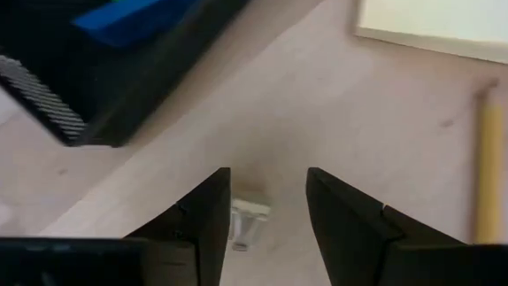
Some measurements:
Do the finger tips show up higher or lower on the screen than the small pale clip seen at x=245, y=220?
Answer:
higher
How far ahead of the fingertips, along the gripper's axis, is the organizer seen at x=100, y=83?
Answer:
~0.9 in
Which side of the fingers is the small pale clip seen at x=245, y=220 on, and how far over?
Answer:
0.2 in left
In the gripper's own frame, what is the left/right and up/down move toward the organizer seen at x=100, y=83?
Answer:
2.6 in left, then 1.3 in up
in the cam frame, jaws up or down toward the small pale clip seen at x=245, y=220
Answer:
down
